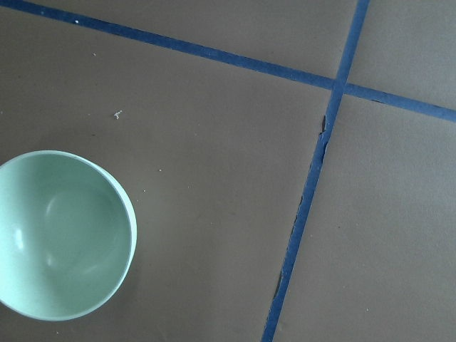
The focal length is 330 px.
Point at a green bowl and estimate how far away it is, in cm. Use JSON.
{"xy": [68, 221], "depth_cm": 29.8}
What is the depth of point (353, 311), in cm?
30.4
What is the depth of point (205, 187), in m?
0.31
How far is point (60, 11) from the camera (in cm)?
30.7
